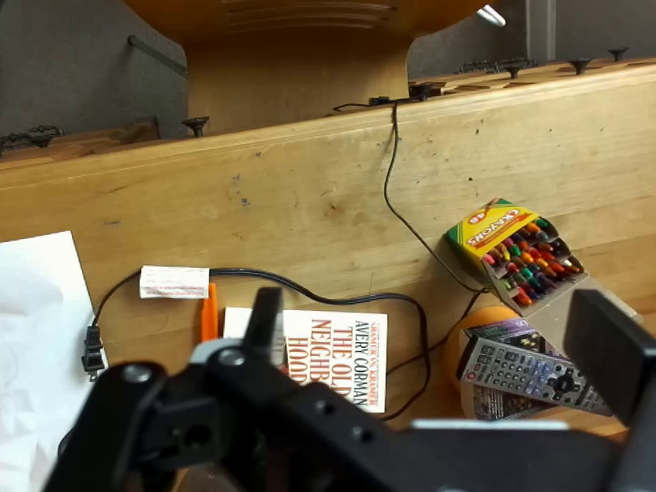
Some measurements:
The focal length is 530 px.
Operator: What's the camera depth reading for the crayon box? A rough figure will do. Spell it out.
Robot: Fifty-three centimetres.
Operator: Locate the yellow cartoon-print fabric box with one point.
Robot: Not in the image.
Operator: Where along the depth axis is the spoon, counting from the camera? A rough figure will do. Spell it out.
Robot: Not in view.
